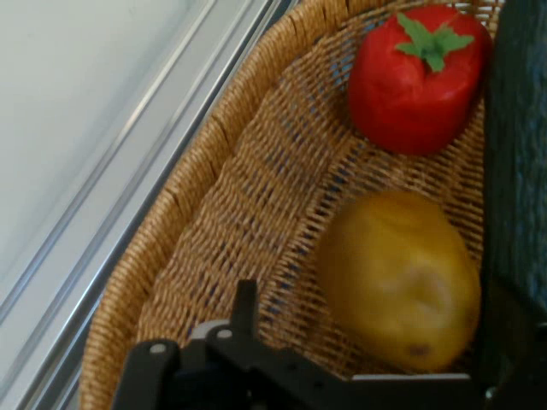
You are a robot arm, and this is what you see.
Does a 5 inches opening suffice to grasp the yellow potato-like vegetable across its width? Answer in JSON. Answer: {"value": true}
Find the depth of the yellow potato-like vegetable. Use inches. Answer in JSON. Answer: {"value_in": 8.1}
